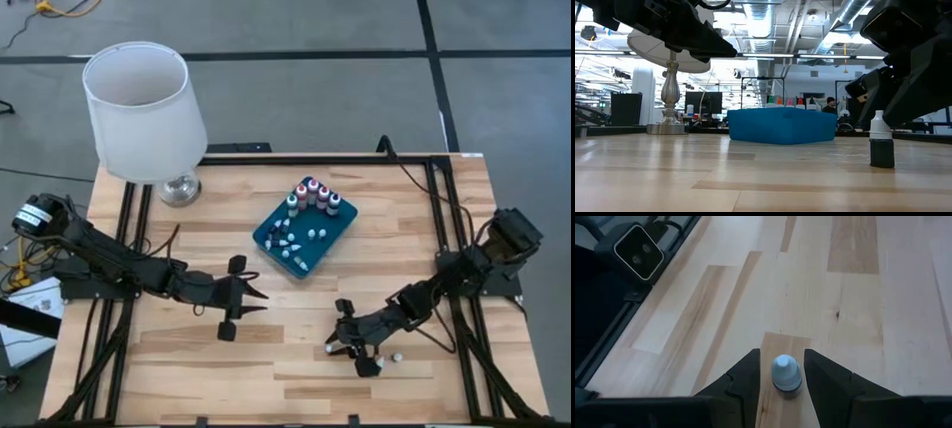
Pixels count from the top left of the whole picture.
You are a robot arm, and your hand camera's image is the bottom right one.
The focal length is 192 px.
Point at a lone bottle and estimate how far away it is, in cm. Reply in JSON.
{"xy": [785, 372], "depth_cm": 9.9}
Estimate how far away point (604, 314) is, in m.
0.207
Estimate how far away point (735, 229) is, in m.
0.249
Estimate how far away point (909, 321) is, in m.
0.146
